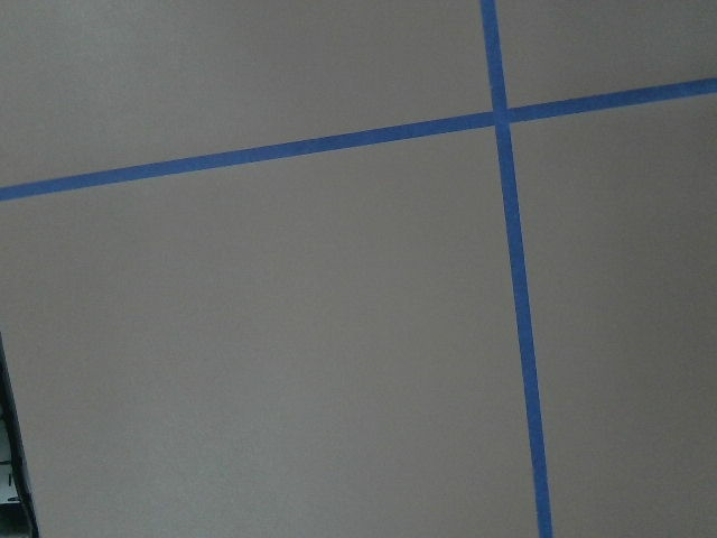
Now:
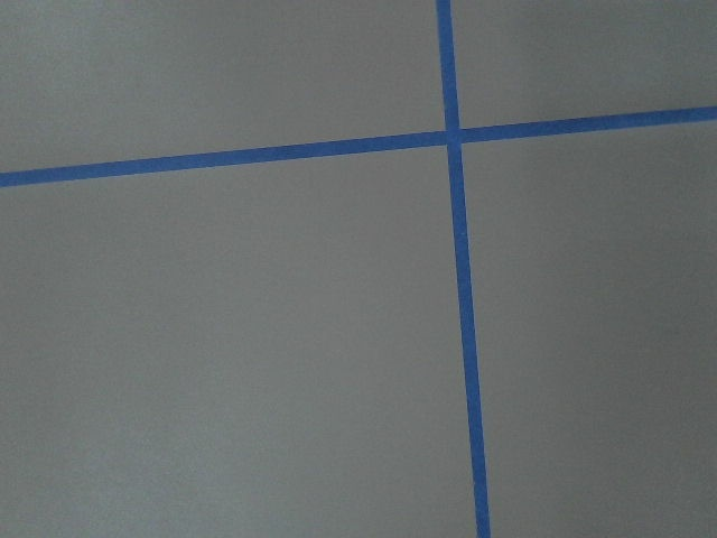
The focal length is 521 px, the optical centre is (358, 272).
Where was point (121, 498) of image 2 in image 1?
[184, 487]
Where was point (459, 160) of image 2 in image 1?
[508, 141]
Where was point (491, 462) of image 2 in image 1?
[550, 448]
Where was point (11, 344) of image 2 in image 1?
[75, 343]
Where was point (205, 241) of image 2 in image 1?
[254, 236]
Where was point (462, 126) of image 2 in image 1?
[509, 105]
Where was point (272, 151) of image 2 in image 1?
[317, 143]
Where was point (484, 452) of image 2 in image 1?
[542, 438]
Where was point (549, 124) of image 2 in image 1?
[602, 99]
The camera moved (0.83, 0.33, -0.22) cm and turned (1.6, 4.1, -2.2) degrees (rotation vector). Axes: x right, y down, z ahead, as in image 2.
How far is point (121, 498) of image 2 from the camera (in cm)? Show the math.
Match in image 1: (184, 487)
Lens distortion: small
With the camera's turn undone = (184, 487) rotated by (-1.6, -4.1, 2.2) degrees = (130, 503)
Shift in x = 130 − 121 = 9 px, too small to triangulate
Depth ≈ 39.0 cm
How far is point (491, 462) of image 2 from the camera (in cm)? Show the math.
Match in image 1: (550, 448)
Lens distortion: small
With the camera's turn undone = (550, 448) rotated by (-1.6, -4.1, 2.2) degrees = (503, 467)
Shift in x = 503 − 491 = 12 px
Pixels from centre = 503 − 358 = 145 px
Depth = (focal length × move right − pixels from centre × move ahead) / shift = (521 × 0.83 − 145 × (-0.22)) / 12 = (432.43 − (-31.9)) / 12 = 464.33 / 12 = 38.7 cm
